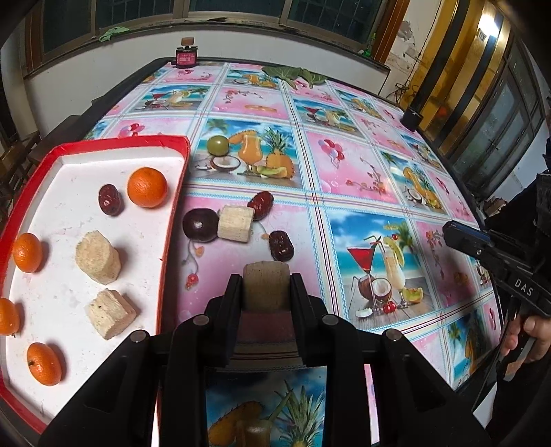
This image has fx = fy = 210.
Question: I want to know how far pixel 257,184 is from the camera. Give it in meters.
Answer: Approx. 0.218 m.

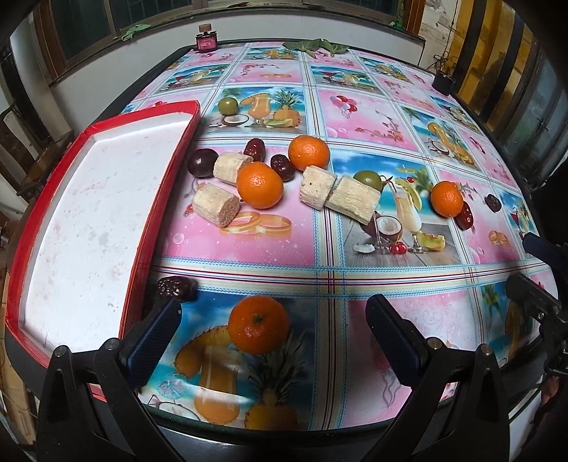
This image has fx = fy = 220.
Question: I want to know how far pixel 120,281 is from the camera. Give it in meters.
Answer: Approx. 0.138 m.

